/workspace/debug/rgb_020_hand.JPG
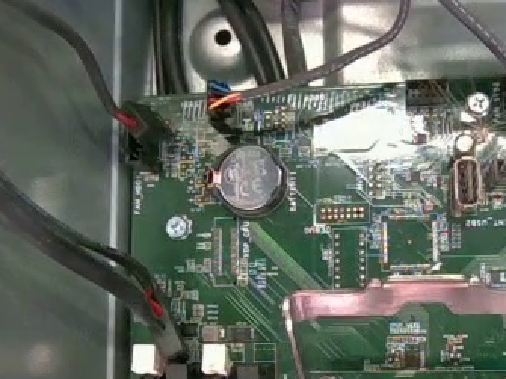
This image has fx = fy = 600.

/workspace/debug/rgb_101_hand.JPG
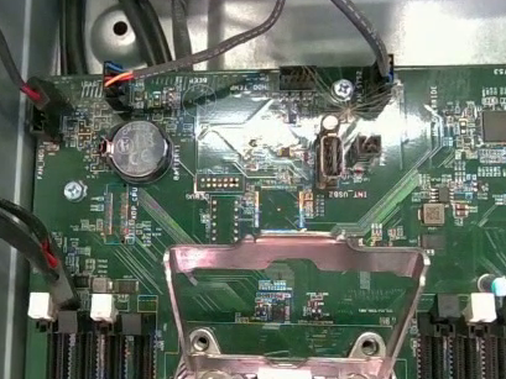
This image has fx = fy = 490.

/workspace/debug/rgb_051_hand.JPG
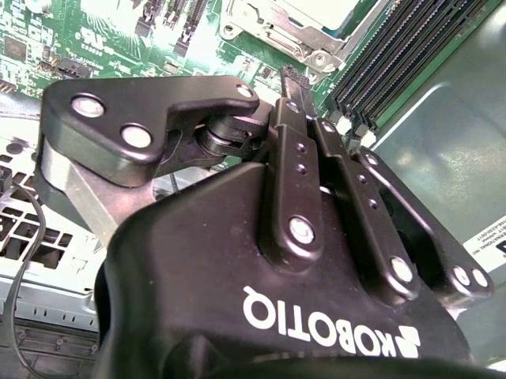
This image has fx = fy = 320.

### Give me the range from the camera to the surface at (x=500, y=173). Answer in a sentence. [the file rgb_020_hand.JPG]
The photo places the surface at (x=500, y=173) at a depth of 170 mm.

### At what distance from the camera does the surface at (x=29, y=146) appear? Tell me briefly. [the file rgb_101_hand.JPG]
The depth of the surface at (x=29, y=146) is 173 mm.

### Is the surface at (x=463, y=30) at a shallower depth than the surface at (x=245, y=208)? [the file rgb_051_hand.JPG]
no

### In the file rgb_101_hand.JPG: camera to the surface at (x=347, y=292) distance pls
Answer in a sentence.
Measured from the camera, the surface at (x=347, y=292) is 164 mm away.

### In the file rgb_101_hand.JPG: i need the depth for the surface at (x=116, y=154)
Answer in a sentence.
The surface at (x=116, y=154) lies at roughly 169 mm from the camera.

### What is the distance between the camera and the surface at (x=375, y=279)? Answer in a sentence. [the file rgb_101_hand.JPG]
The distance between the lens and the surface at (x=375, y=279) is 164 mm.

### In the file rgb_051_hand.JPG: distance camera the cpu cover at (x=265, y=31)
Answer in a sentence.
The range from the camera to the cpu cover at (x=265, y=31) is 165 mm.

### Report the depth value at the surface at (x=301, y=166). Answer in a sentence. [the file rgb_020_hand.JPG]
The distance between the camera and the surface at (x=301, y=166) comes out to 190 mm.

